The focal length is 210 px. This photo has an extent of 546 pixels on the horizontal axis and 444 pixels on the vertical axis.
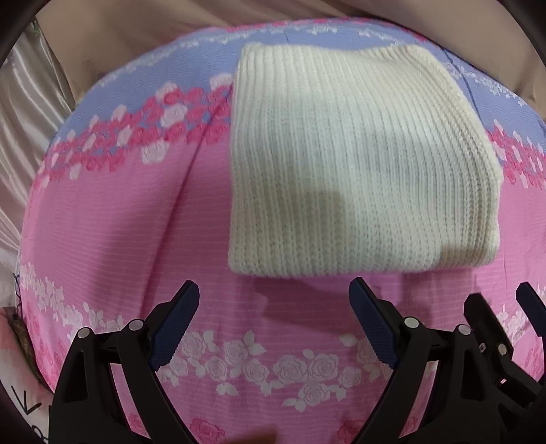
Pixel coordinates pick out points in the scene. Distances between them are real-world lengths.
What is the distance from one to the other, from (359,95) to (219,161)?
136 mm

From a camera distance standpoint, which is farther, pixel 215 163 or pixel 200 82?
pixel 200 82

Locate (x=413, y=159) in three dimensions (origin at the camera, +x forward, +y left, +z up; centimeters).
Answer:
(11.3, -9.4, 4.2)

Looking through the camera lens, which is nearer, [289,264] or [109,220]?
[289,264]

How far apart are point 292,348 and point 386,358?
9.2cm

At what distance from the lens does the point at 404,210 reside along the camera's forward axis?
114 mm

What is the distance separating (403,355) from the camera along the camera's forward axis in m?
0.050

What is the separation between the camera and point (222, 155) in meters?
0.192

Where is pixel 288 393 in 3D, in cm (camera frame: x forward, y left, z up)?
(12.5, -1.2, -13.5)

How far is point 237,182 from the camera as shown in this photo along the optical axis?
0.134 meters

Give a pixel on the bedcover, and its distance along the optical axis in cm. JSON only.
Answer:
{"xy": [137, 239], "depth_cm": 17.3}

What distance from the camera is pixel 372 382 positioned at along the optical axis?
120mm

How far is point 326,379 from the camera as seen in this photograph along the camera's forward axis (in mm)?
126

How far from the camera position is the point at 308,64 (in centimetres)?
13.4

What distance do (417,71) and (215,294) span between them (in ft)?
0.905

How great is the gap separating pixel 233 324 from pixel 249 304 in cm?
2.1

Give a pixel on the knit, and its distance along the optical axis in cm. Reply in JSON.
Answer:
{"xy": [358, 161], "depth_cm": 11.7}

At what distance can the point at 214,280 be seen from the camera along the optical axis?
6.19 inches

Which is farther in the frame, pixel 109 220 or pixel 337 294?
pixel 109 220
